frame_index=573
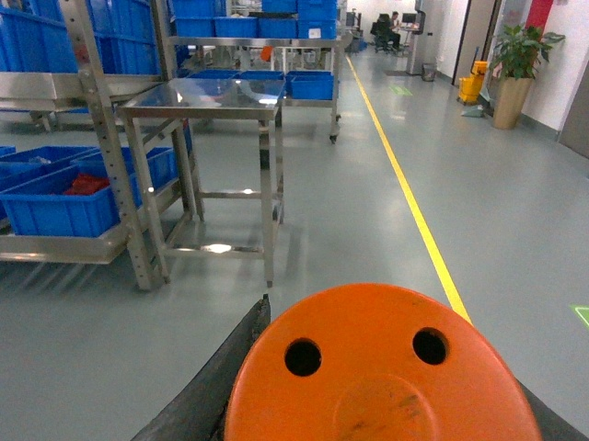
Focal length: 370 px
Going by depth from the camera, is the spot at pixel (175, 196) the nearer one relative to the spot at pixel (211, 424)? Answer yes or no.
no
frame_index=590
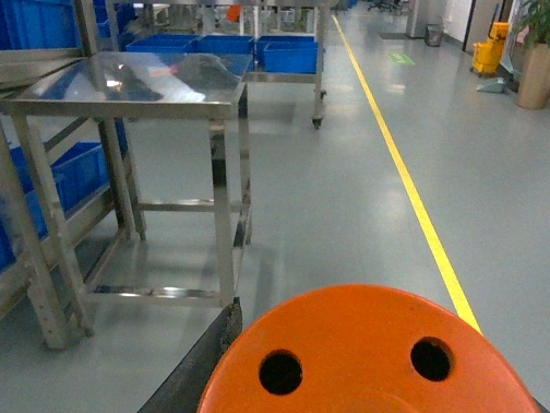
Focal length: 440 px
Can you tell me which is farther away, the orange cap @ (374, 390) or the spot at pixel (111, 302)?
spot at pixel (111, 302)
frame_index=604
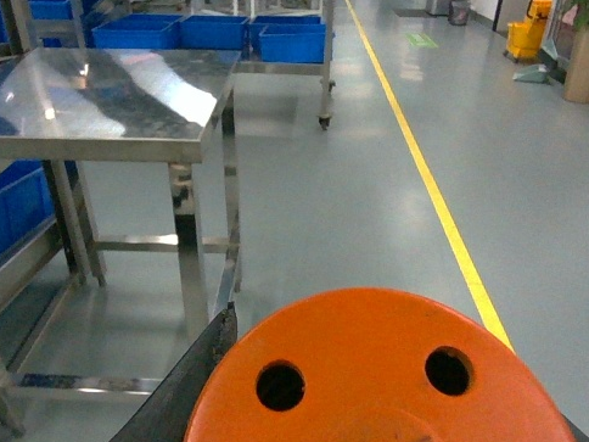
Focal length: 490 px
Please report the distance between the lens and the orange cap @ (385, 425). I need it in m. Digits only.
0.07
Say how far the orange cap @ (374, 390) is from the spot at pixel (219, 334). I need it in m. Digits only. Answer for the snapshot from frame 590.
0.03
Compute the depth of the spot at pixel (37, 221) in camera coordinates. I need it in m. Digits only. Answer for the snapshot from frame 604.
1.54
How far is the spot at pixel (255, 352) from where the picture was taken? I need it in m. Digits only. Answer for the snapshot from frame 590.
0.07
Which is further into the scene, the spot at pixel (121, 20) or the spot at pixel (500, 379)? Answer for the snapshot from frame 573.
spot at pixel (121, 20)
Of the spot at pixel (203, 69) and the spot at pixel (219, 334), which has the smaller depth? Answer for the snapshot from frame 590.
spot at pixel (219, 334)
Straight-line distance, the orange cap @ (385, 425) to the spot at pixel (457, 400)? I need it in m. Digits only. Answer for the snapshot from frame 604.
0.01
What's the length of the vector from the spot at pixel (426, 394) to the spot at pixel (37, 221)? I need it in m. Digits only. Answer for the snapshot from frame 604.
1.69
